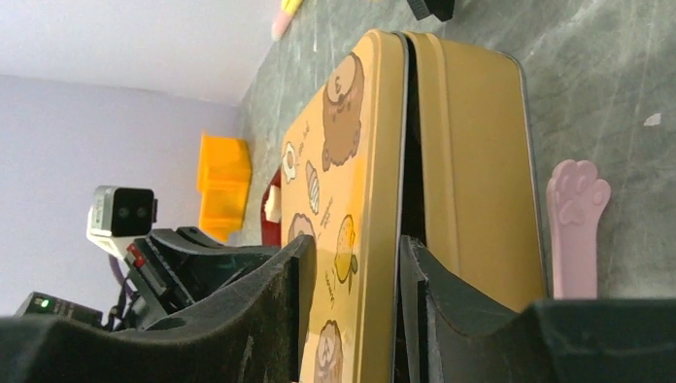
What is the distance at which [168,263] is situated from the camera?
1.127ft

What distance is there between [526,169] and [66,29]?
702 millimetres

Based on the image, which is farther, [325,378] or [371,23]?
[371,23]

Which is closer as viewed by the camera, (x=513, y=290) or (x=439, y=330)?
(x=439, y=330)

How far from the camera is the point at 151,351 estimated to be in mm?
46

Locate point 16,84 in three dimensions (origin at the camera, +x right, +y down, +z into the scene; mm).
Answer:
(-582, -195, 810)

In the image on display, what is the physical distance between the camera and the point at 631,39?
0.459 feet

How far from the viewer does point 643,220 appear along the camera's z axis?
13.4 centimetres

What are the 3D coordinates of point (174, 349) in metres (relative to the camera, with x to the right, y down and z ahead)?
(-0.018, 0.017, 0.048)

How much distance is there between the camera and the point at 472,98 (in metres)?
0.169

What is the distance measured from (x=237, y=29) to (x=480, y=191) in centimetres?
55.0

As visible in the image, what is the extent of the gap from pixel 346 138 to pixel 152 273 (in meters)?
0.230

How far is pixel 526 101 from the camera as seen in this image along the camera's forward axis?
0.183 metres

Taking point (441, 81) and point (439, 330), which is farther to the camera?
point (441, 81)

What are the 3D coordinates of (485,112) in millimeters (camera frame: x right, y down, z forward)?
(61, -33, 170)

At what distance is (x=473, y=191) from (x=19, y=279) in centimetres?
86.6

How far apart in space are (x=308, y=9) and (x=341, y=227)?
1.280 feet

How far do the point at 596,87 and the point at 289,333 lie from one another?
0.463 ft

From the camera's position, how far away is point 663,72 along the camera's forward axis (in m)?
0.130

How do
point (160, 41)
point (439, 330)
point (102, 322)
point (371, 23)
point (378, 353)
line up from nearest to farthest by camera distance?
point (439, 330)
point (378, 353)
point (371, 23)
point (102, 322)
point (160, 41)

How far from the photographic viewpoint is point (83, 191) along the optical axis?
82.3 cm

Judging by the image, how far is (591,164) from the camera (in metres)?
0.144

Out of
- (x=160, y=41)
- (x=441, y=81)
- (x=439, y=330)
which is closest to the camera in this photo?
(x=439, y=330)
